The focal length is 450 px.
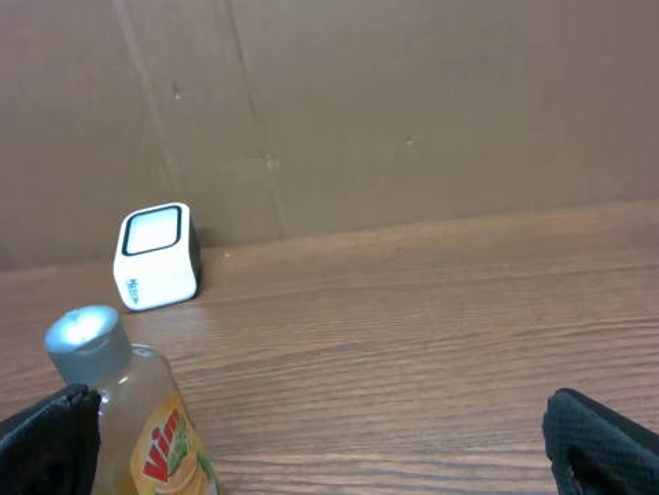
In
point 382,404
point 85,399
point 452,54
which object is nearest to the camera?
point 85,399

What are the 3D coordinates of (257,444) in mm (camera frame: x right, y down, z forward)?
(-52, 143, 324)

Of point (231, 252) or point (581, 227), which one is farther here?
point (231, 252)

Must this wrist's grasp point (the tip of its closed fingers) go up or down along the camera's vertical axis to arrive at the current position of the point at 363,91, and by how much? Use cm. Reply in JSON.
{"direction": "up", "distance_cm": 22.9}

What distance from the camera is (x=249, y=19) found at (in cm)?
53.3

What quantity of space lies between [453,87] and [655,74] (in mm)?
226

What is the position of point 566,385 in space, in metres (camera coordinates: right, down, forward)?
(0.172, 0.100, 0.321)

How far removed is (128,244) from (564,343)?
19.03 inches

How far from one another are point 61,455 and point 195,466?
0.176 metres

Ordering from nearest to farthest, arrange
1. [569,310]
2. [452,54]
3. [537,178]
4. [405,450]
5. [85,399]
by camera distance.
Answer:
[85,399] < [405,450] < [569,310] < [452,54] < [537,178]

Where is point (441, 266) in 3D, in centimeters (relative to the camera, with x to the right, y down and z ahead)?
(12.8, 2.1, 50.6)

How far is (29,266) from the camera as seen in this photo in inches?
29.52

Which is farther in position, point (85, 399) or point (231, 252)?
point (231, 252)

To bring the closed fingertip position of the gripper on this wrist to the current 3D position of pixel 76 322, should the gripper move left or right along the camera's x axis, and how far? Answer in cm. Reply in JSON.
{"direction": "left", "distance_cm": 11.3}

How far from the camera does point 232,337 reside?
453 mm

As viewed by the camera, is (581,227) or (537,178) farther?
(537,178)

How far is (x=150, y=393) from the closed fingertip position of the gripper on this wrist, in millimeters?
148

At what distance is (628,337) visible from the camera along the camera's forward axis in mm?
352

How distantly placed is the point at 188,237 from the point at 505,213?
41.4 cm

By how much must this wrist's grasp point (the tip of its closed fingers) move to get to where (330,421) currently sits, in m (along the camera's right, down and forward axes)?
(0.000, 0.095, 0.237)

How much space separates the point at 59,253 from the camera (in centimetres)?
73.2

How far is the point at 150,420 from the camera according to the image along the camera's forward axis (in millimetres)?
210

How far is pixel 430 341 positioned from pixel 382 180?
27.2 centimetres

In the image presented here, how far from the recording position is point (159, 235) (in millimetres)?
549

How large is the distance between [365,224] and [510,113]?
0.765 ft

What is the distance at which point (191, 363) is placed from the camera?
0.425 meters

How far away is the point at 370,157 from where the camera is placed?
589 mm
